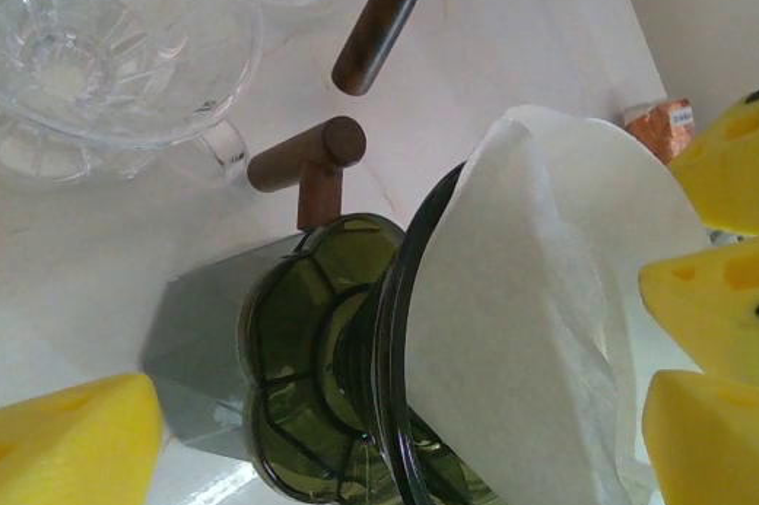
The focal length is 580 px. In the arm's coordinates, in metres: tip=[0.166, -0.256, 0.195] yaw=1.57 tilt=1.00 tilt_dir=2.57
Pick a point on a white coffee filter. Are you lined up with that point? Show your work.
White coffee filter: at (537, 292)
Where the gripper would land if lowered vertically: (106, 395)
Gap right in the picture ≈ 0.034 m
Gap up in the picture ≈ 0.020 m
Picture right, in the arm's axes = (cos(yaw), sin(yaw)) = (cos(1.57), sin(1.57)) = (0.001, 1.000)
Picture up, in the arm's axes = (-sin(yaw), cos(yaw)) = (-1.000, 0.001)
Move = gap right * picture right + gap up * picture up = 0.034 * (0.001, 1.000) + 0.020 * (-1.000, 0.001) = (-0.020, 0.034) m
Goal = tip + move = (0.166, -0.256) + (-0.020, 0.034) = (0.146, -0.222) m
Length of the move = sqrt((-0.020)^2 + 0.034^2) = 0.039 m
Lined up (within 0.02 m)? 0.039 >= 0.02, so no
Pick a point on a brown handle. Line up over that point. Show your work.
Brown handle: at (378, 35)
Where the gripper would land if lowered vertically: (106, 395)
Gap right in the picture ≈ 0.081 m
Gap up in the picture ≈ 0.161 m
Picture right, in the arm's axes = (cos(yaw), sin(yaw)) = (cos(1.57), sin(1.57)) = (0.001, 1.000)
Picture up, in the arm's axes = (-sin(yaw), cos(yaw)) = (-1.000, 0.001)
Move = gap right * picture right + gap up * picture up = 0.081 * (0.001, 1.000) + 0.161 * (-1.000, 0.001) = (-0.161, 0.081) m
Goal = tip + move = (0.166, -0.256) + (-0.161, 0.081) = (0.005, -0.175) m
Length of the move = sqrt((-0.161)^2 + 0.081^2) = 0.180 m
Lined up already (within 0.02 m)? 0.180 >= 0.02, so no
